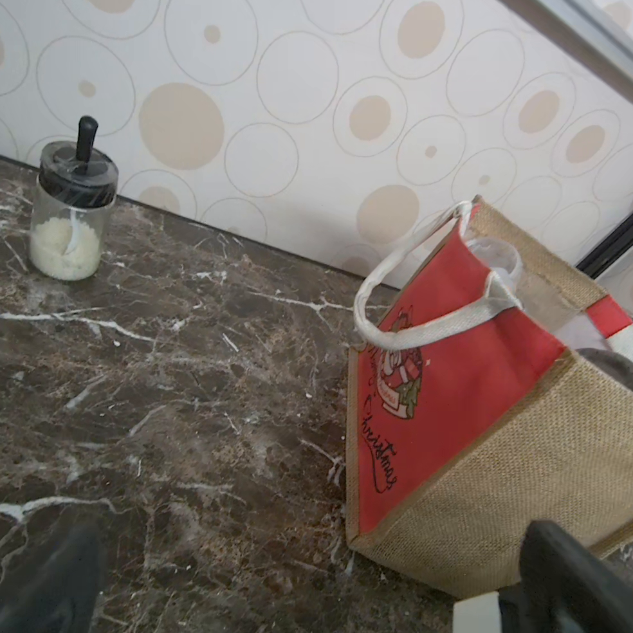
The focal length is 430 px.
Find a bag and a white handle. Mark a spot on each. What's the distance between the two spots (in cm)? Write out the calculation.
Bag: at (496, 435), depth ≈ 29.6 cm
White handle: at (496, 298), depth ≈ 30.6 cm
Difference across the image ≈ 8.8 cm
Depth difference = 30.6 − 29.6 = 1.0 cm
Total distance = √(difference across the image² + depth difference²) = √(8.8² + 1.0²) = 8.9 cm
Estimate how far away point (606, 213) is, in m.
0.78
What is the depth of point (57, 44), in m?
0.47
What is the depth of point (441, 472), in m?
0.32
